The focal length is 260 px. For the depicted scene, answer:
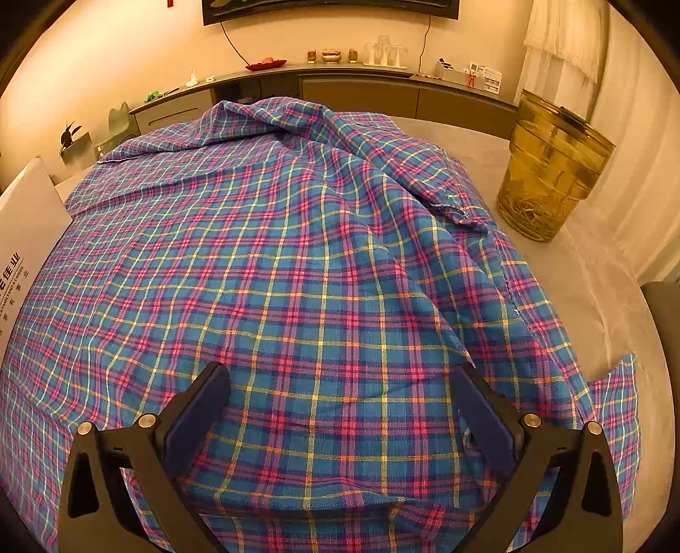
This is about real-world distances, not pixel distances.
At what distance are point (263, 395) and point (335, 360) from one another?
3.7cm

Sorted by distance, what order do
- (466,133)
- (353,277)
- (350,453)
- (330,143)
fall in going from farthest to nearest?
(466,133) > (330,143) > (353,277) > (350,453)

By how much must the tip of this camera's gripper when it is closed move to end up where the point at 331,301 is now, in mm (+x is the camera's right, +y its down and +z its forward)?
(-5, -30, 8)

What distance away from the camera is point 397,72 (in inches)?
35.76

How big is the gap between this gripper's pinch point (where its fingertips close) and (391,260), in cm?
5.8

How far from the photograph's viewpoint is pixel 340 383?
111 millimetres

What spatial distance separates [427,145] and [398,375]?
0.220 metres

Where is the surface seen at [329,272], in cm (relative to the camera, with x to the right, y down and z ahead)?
(-0.6, -0.9, 14.8)

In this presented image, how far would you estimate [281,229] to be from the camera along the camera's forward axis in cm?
17.0

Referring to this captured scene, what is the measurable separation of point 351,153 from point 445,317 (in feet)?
0.549

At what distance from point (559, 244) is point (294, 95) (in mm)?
1607

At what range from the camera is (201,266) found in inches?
5.94

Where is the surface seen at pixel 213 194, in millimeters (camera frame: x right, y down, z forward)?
(-110, -82, 200)

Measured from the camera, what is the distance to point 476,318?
0.112 metres

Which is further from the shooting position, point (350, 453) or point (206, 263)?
point (206, 263)

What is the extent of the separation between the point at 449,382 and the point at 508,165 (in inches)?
7.38

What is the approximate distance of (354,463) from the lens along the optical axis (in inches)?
3.54

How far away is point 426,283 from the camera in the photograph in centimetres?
13.5

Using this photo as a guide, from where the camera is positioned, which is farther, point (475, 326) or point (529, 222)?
point (529, 222)

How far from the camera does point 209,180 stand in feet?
0.694

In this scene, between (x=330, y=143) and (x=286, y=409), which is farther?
(x=330, y=143)

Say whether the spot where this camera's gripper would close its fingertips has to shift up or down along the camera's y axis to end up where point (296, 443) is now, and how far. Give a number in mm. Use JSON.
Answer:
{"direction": "down", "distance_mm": 28}

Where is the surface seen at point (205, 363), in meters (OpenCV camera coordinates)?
(-0.066, 0.037, 0.114)

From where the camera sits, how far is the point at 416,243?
0.143 meters

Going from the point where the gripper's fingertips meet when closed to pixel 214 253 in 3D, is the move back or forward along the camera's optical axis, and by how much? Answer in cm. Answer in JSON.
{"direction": "forward", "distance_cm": 2.8}

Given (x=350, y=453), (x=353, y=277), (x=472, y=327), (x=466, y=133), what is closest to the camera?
(x=350, y=453)

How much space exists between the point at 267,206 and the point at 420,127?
0.266 m
